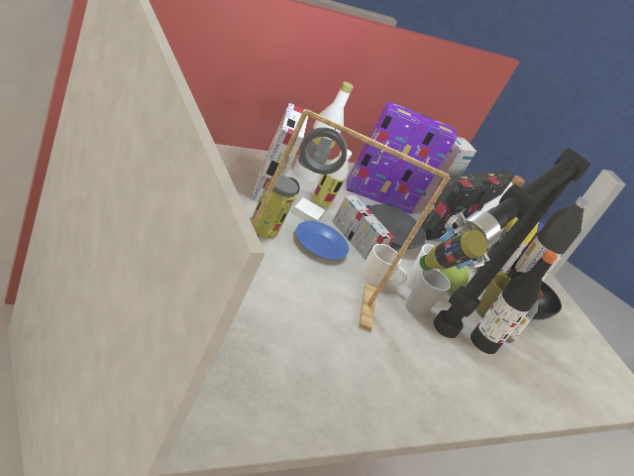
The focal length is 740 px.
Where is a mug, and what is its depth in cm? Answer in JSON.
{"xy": [379, 266], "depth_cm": 180.9}
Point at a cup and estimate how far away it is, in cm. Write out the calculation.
Pixel: (427, 292)
Edges: (414, 286), (439, 299)
Size in pixels = sqrt((439 - 414)^2 + (299 - 286)^2) = 28 px
Real size ≈ 6.6 cm
Distance from the camera = focal length * real size / size in pixels = 740 * 6.6 / 28 = 174.4 cm
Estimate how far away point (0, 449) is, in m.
1.968
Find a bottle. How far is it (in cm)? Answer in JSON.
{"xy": [330, 184], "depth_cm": 196.2}
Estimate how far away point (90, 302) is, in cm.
149.9
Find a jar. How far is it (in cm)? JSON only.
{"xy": [275, 206], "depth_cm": 175.1}
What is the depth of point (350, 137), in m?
2.403
